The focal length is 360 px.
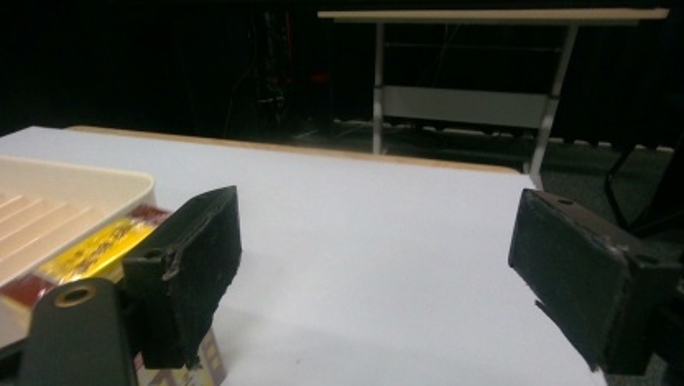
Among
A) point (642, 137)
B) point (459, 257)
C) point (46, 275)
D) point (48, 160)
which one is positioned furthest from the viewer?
point (642, 137)

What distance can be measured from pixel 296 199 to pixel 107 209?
0.178 m

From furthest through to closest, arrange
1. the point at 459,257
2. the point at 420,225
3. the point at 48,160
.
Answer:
the point at 48,160
the point at 420,225
the point at 459,257

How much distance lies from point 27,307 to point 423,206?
32.3 cm

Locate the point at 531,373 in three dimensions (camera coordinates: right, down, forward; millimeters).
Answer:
(115, 110, 217)

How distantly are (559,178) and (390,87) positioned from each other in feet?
3.007

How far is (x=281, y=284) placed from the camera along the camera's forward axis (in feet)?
0.932

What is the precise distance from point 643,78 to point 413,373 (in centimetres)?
182.0

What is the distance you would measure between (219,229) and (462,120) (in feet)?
5.773

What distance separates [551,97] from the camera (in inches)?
56.47

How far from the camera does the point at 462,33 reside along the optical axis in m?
1.518

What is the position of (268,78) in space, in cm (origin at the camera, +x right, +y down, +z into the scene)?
(-39.4, -61.9, 191.5)

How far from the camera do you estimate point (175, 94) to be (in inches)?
56.99

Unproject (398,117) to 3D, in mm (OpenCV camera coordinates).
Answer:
(293, -392, 1852)

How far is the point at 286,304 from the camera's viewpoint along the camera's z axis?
10.50 inches

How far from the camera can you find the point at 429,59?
1620 millimetres

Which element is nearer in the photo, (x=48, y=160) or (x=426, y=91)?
(x=48, y=160)

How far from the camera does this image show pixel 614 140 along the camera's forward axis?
1.614 meters

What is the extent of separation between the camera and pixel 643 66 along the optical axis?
4.757 ft

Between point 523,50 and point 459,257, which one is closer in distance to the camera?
point 459,257

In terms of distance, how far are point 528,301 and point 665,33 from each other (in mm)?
1718

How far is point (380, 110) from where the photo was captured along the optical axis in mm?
1711
